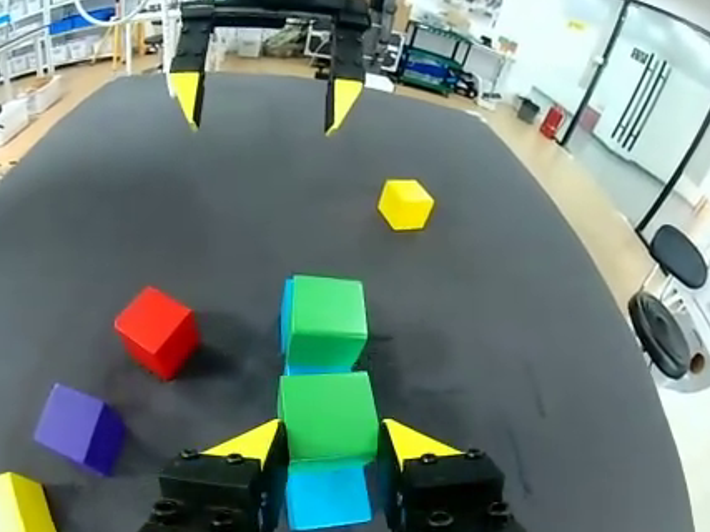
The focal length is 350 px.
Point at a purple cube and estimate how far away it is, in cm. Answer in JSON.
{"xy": [80, 426], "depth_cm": 10.9}
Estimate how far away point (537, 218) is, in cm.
36.0
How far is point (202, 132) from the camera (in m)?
0.327
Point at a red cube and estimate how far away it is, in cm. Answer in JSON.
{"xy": [158, 333], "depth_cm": 14.7}
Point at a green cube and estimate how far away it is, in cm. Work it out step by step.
Location: (328, 413)
Edge pixels: (285, 423), (377, 418)
Apparent size = √((377 − 285)² + (423 − 418)²) = 92 px
Actual size ≈ 2.9 cm
Depth = focal length × actual size / apparent size = 350 × 2.9 / 92 = 11.0 cm
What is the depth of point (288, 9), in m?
0.179
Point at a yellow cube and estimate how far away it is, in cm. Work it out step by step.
Location: (406, 205)
Edge pixels: (379, 205), (433, 205)
Apparent size = 433 − 379 = 54 px
Actual size ≈ 4.4 cm
Depth = focal length × actual size / apparent size = 350 × 4.4 / 54 = 28.5 cm
